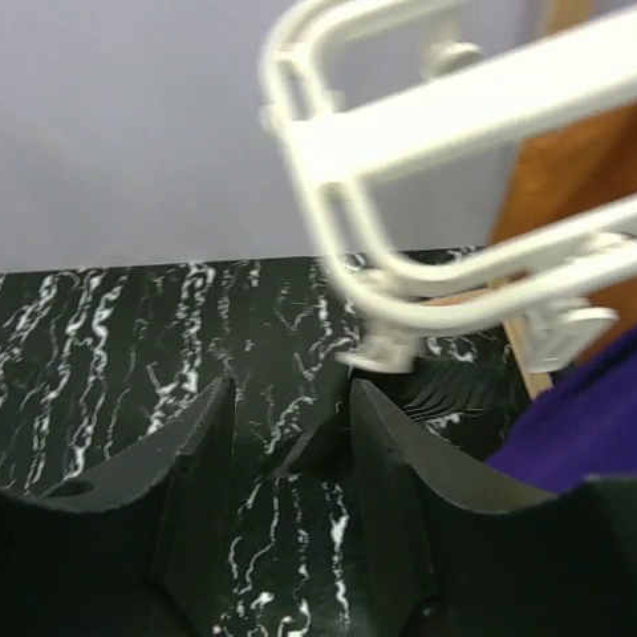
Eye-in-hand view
Would the hand remain short of the purple cloth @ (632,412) following a 30 millimetres forward move along its axis? Format: JSON
Answer: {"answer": true}
how far is the purple cloth off the gripper centerline, left or right, in mm? No need to be exact. Format: JSON Use signs: + is right.
Answer: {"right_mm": 162}
